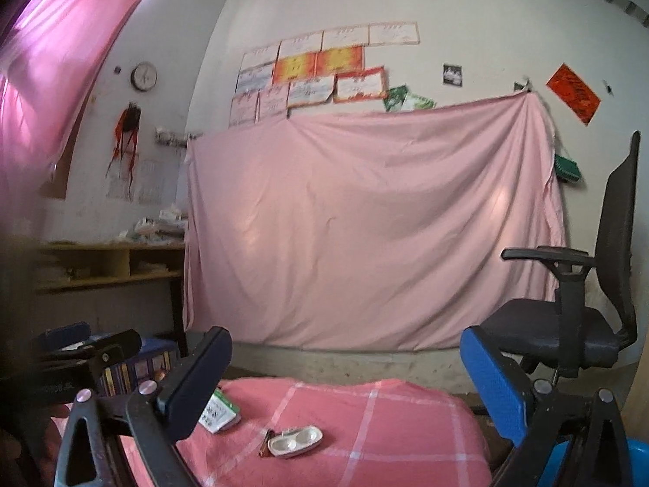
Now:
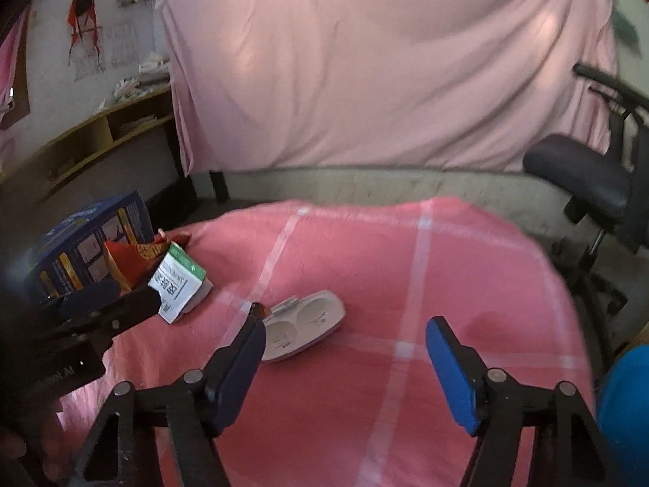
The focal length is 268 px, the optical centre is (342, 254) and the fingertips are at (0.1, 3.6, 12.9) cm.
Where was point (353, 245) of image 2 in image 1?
[329, 405]
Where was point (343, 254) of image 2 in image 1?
[323, 409]
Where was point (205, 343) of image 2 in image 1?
[237, 446]
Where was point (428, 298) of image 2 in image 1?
[371, 430]
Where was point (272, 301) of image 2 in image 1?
[280, 430]
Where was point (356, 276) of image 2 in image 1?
[330, 420]
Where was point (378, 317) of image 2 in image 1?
[341, 440]
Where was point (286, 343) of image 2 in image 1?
[287, 449]
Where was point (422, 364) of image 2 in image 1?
[365, 461]
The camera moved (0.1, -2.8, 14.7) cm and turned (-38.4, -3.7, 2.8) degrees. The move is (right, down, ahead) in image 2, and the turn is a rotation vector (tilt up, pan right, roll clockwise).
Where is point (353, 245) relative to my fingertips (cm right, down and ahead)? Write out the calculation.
In image 1: (329, 405)
Lens distortion: too large to triangulate
Estimated depth ≈ 19.5 cm
Right of the camera = (x − centre x) × depth ÷ focal length = (353 − 342) × 19.5 ÷ 268 = 0.8 cm
Down from the camera = (y − centre y) × depth ÷ focal length = (245 − 254) × 19.5 ÷ 268 = -0.7 cm
From the fingertips = (right, down, depth) − fingertips = (0.8, -0.7, 19.5) − (0.1, 3.6, 12.9) = (0.7, -4.3, 6.6) cm
Between the fingers? no
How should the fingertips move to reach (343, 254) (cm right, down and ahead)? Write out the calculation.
In image 1: (323, 409)
Lens distortion: too large to triangulate
Estimated depth ≈ 19.1 cm
Right of the camera = (x − centre x) × depth ÷ focal length = (343 − 342) × 19.1 ÷ 268 = 0.1 cm
Down from the camera = (y − centre y) × depth ÷ focal length = (254 − 254) × 19.1 ÷ 268 = 0.0 cm
From the fingertips = (right, down, depth) − fingertips = (0.1, 0.0, 19.1) − (0.1, 3.6, 12.9) = (0.0, -3.6, 6.2) cm
Between the fingers? no
